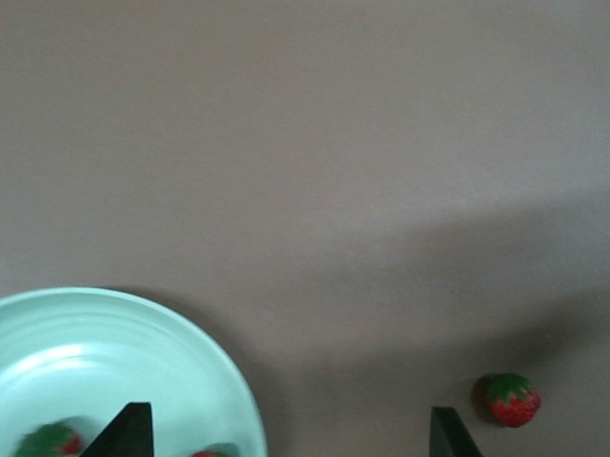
Query: If the goal is to get the strawberry at (514,401) nearer the photo's vertical midline, should I tap its right or left side?
Result: right
Query: With col = int(2 * x / width), which index would the pale mint-green plate at (32,359) get, column 0 or column 1?
Result: column 0
